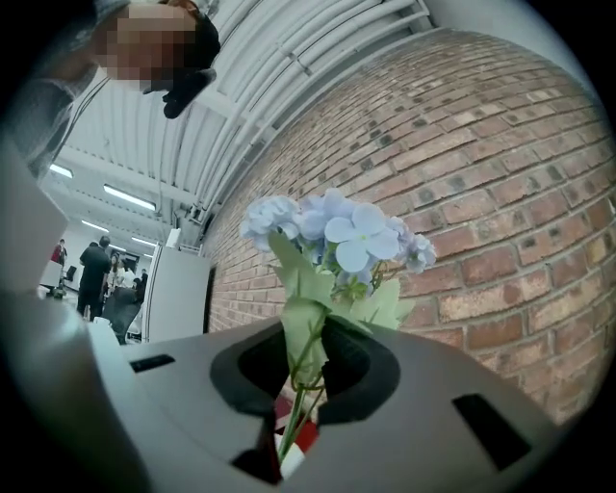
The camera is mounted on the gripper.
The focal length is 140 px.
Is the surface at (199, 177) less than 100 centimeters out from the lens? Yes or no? no
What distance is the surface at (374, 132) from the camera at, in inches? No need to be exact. around 15 inches
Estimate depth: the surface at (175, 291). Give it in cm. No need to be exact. around 96 centimeters
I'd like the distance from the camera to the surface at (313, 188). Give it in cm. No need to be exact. around 54 centimeters
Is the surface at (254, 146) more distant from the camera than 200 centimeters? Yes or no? no
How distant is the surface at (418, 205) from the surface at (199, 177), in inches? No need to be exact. around 108 inches
